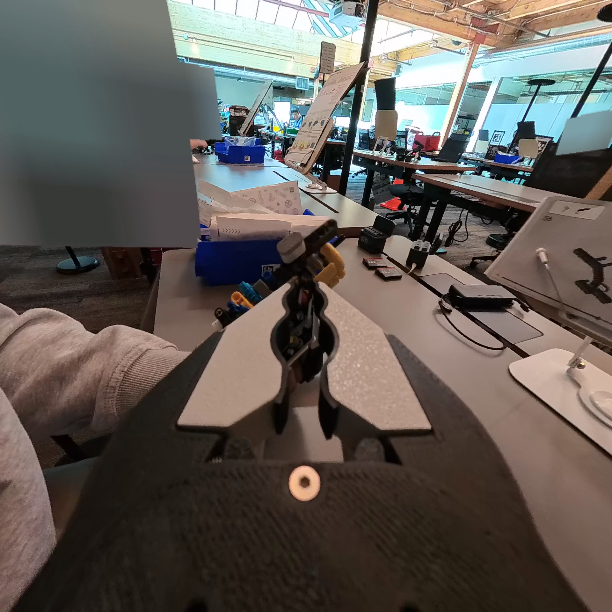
> Find the depth of the spot at pixel (47, 368). Tell me briefly.
Roughly 25.5 cm from the viewpoint.
> Is the distance from the camera to the spot at pixel (339, 73) greater than the distance to the spot at pixel (199, 22)?
no
> Give me the depth of the spot at pixel (477, 267). Answer in a sentence.
Its depth is about 245.3 cm.
> Distance of the spot at pixel (231, 229) from camera < 20 cm?
no
> I'm checking: the spot at pixel (98, 324) further than 100 cm from the camera?
yes
> Depth of the spot at pixel (94, 448) from the viewer? Answer in a sentence.
The camera is 77.3 cm from the spot at pixel (94, 448).
> What's the spatial distance between the spot at pixel (231, 229) and the spot at pixel (199, 22)? Answer in a sentence.
It comes to 654.7 cm.
